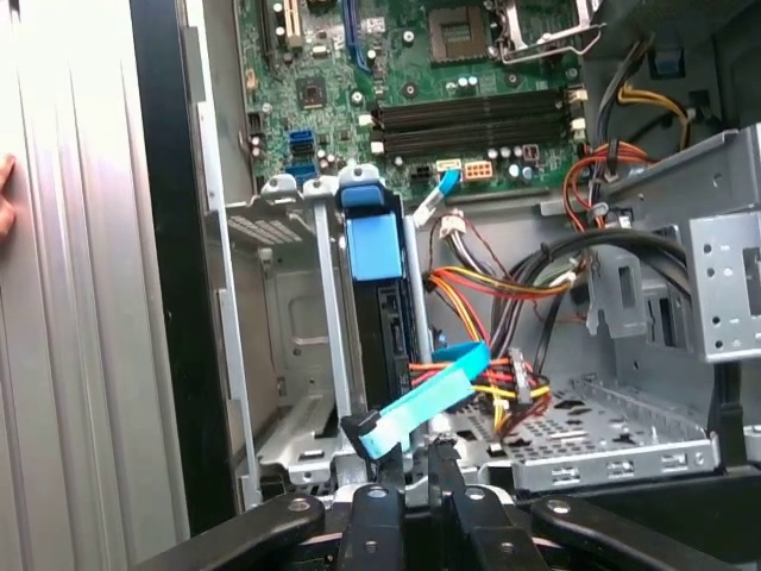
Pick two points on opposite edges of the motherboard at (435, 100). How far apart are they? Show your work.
Actual size ≈ 23.3 cm
Edge pixels: (246, 100), (568, 100)
Size in the image = 568 - 246 = 322 px
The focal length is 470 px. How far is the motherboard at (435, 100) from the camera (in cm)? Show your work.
Distance = focal length × actual size / size in the image = 470 × 23.3 / 322 = 34.0 cm
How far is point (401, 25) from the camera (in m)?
0.345
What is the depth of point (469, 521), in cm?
9.9
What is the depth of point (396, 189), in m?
0.343
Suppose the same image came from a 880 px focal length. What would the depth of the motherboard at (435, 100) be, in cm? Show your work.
Distance = focal length × actual size / size in the image = 880 × 23.3 / 322 = 63.7 cm
